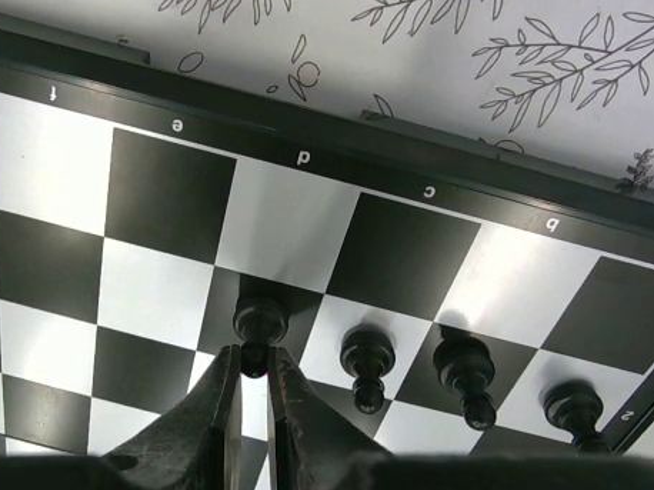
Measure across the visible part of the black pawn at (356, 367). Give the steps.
True span ≈ 1.3 cm
Edges: (341, 364), (384, 375)
Span in pixels = √((384 - 341)² + (375 - 364)²) = 44 px
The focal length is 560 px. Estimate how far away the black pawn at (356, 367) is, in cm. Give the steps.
Depth = focal length · true span / span in pixels = 560 · 1.3 / 44 = 16.5 cm
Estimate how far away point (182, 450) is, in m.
0.08
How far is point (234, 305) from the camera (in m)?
0.16
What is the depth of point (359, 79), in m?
0.14
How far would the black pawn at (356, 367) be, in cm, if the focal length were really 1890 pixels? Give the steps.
Depth = focal length · true span / span in pixels = 1890 · 1.3 / 44 = 55.8 cm
